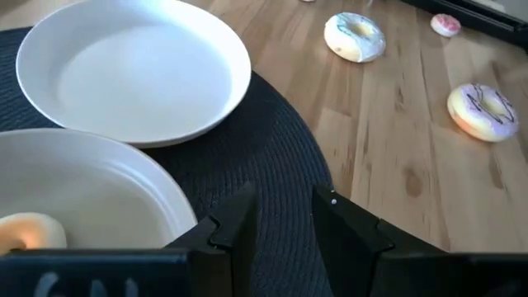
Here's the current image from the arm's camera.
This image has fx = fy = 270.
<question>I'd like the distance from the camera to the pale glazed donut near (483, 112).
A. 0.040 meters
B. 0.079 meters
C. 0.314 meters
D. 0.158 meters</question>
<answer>C</answer>
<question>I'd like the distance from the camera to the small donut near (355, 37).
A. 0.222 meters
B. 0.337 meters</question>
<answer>B</answer>
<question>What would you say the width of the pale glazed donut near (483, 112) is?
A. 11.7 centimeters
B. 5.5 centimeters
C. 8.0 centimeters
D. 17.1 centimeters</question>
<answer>C</answer>
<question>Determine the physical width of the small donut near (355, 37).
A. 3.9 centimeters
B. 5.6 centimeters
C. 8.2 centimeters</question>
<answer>C</answer>
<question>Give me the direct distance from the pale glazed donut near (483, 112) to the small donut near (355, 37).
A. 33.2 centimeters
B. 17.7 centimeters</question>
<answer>B</answer>
